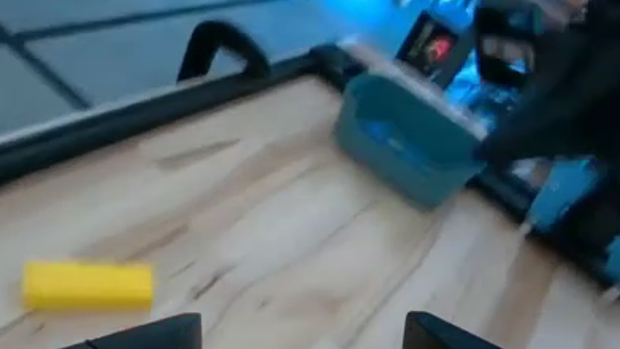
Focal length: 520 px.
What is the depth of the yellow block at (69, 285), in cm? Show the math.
True size ~ 7.4 cm
Edges: (22, 285), (153, 285)
Size in pixels = 153 - 22 = 131 px
Distance = focal length * true size / size in pixels = 520 * 7.4 / 131 = 29.4 cm
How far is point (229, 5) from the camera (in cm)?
285.7
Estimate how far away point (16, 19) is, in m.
2.04
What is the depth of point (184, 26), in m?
2.50
